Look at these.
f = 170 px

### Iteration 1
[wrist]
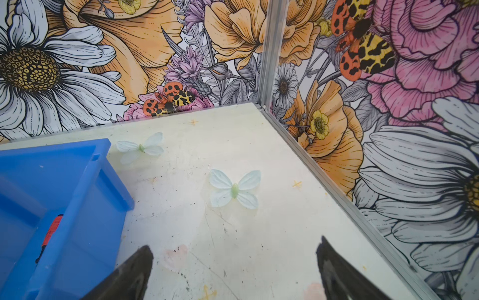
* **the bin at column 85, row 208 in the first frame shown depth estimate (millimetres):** 178

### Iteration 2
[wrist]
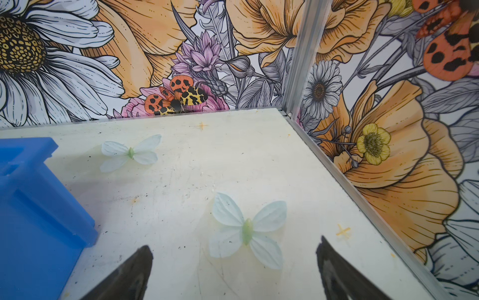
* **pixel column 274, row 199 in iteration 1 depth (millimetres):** 305
